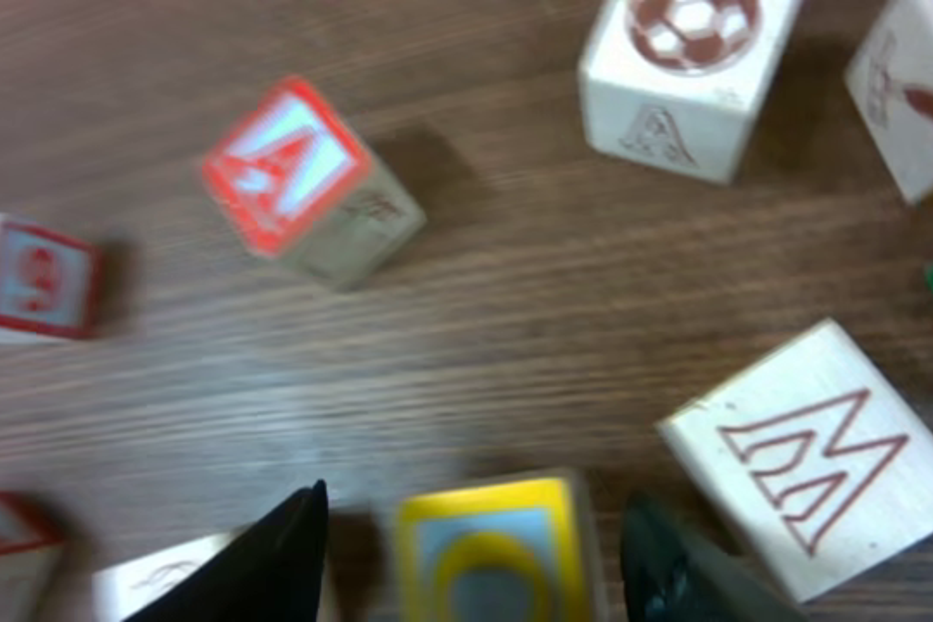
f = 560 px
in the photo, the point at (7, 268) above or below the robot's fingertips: above
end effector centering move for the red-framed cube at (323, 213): 1.2 inches to the left and 1.7 inches up
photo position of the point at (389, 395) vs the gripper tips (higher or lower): higher
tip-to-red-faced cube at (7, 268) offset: 4.7 inches to the left, 0.9 inches up and 2.4 inches forward
